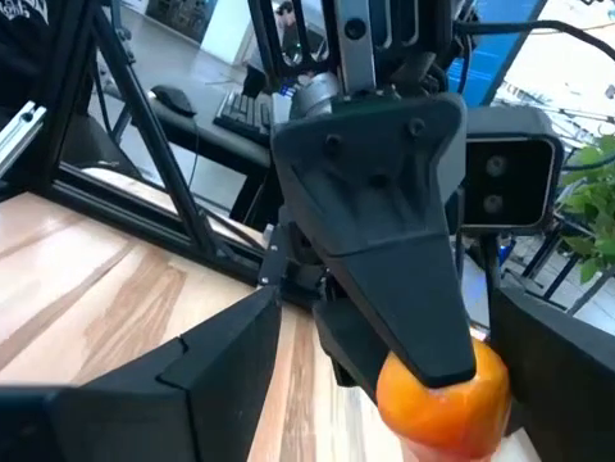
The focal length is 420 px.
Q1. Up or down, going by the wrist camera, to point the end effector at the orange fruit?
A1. Down in the wrist-cam view.

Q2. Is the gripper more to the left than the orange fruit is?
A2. yes

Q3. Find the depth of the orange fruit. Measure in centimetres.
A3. Around 8.6 cm.

